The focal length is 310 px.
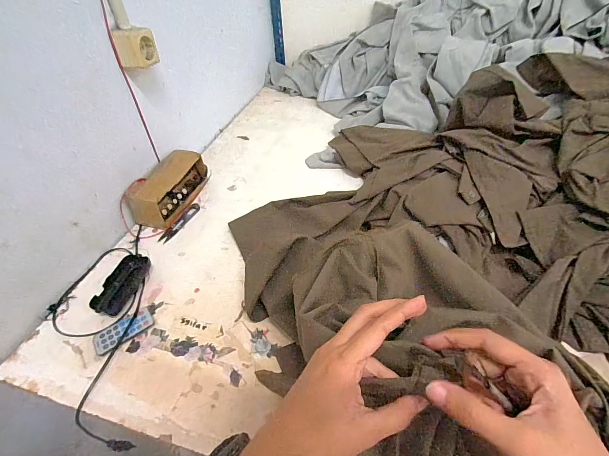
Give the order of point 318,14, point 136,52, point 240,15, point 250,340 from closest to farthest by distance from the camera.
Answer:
point 250,340 → point 136,52 → point 240,15 → point 318,14

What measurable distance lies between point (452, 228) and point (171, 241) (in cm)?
52.6

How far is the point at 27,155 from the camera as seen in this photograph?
1.468 feet

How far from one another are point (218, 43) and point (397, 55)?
0.481 m

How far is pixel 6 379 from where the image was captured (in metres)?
0.427

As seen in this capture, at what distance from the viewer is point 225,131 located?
0.905 meters

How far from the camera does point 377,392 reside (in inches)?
9.85

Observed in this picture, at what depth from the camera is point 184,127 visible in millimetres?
757

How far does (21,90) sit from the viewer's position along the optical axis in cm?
43.0

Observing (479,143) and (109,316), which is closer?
(109,316)

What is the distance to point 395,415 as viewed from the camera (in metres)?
0.231

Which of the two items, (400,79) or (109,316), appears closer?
(109,316)

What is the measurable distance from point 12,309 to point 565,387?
2.199 ft

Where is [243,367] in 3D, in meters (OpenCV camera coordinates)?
(-0.087, 0.199, 0.442)

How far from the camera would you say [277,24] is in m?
1.118

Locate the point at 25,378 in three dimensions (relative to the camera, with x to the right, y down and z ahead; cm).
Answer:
(-38.9, 21.1, 43.2)

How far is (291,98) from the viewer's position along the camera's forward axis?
1036 millimetres

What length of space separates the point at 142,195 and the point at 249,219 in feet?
0.685

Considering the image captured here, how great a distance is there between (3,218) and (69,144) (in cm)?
14.9

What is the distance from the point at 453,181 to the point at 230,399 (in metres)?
0.507

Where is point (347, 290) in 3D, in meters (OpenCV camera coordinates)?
(0.049, 0.071, 0.349)

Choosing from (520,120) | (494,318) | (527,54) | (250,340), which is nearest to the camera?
(494,318)

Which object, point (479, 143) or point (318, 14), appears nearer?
point (479, 143)
